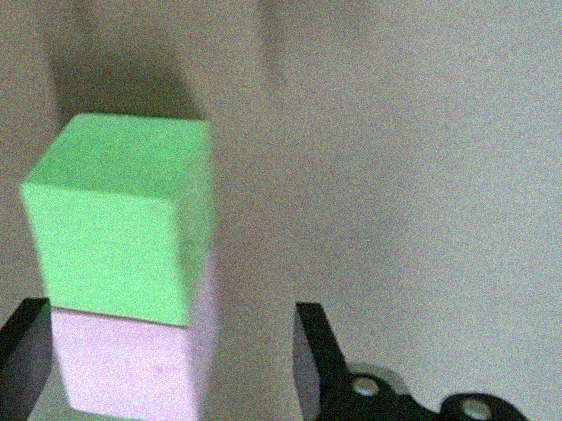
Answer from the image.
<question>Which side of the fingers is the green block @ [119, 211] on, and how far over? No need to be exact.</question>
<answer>About 2 cm left.</answer>
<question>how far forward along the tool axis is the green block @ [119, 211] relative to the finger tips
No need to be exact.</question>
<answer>I'd say 4 cm.</answer>
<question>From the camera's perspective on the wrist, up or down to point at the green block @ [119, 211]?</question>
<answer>Up, in the camera frame.</answer>
